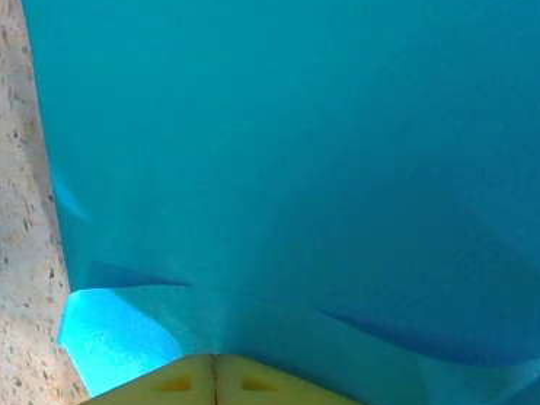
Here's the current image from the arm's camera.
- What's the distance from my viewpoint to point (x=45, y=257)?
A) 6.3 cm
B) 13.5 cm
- B
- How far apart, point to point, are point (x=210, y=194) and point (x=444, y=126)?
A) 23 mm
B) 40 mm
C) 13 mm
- B
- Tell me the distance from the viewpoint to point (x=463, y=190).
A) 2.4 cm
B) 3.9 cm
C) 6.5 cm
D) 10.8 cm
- C
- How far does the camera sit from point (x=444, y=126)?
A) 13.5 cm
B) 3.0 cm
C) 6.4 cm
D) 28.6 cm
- C
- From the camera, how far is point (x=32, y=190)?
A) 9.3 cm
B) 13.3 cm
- B
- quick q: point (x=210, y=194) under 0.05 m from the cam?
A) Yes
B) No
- B
